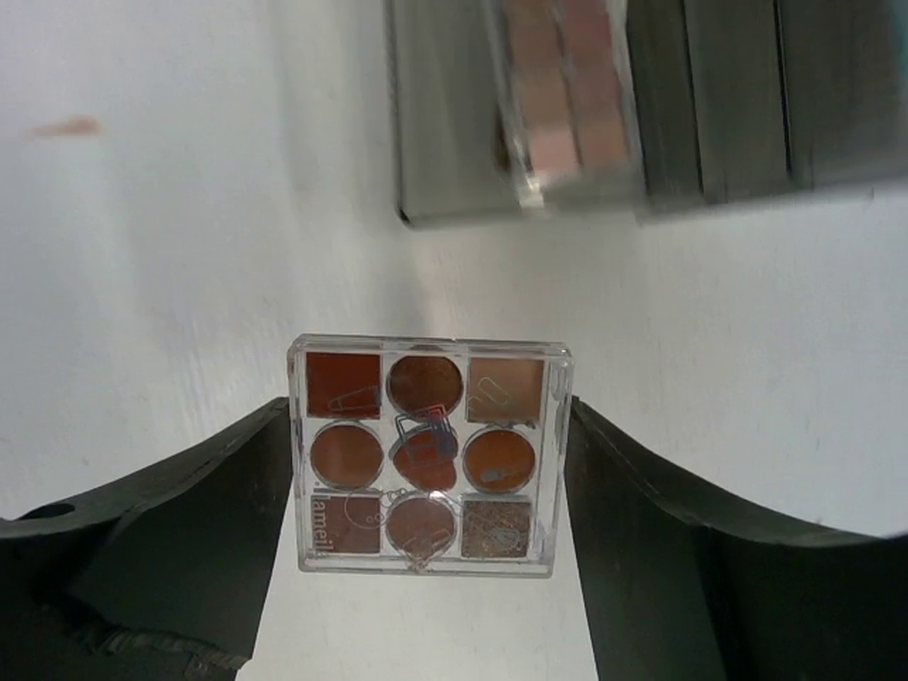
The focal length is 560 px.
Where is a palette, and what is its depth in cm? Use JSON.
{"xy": [430, 440], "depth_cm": 14.1}
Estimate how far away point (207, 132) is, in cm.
26.6
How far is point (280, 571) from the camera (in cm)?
30.3
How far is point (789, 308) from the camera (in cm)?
32.8
